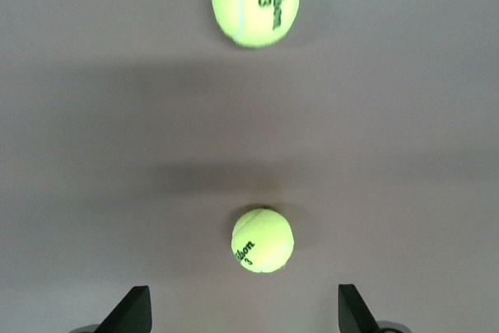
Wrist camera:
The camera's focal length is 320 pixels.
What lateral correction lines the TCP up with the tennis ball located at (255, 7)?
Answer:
That's 0.5 cm right.
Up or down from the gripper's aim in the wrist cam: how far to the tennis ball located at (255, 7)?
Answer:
16.9 cm up in the wrist view.
